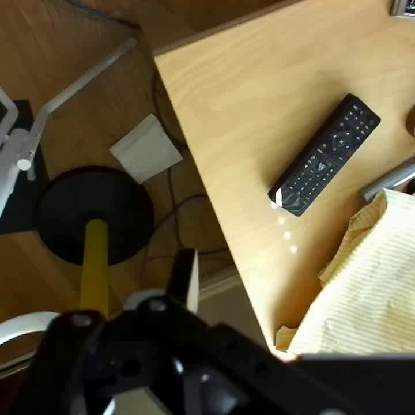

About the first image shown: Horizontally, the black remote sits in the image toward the right.
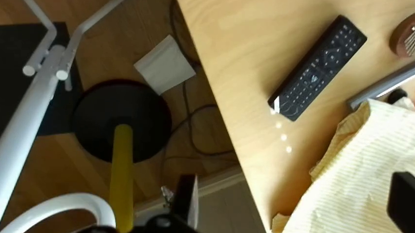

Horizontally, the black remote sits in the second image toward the right.
